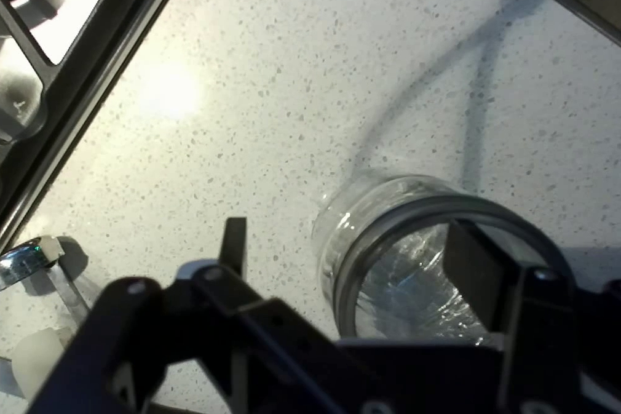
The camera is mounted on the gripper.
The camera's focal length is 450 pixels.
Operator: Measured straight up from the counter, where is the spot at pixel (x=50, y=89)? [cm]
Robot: 4.1
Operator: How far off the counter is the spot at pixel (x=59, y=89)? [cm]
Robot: 3.6
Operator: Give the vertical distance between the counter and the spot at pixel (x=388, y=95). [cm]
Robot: 0.0
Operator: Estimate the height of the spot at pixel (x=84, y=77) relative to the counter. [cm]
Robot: 2.4
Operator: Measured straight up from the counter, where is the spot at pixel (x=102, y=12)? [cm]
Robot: 3.6
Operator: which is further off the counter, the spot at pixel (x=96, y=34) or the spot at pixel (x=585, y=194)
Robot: spot at pixel (x=96, y=34)
